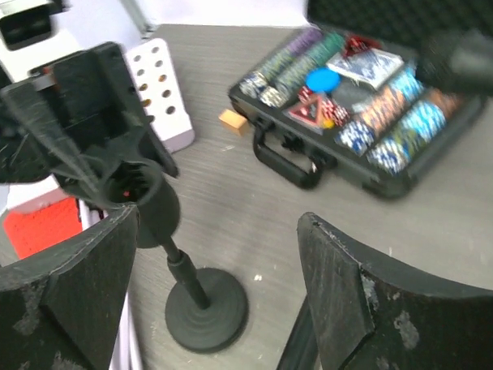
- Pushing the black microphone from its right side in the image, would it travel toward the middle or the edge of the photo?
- the middle
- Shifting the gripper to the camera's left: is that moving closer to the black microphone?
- no
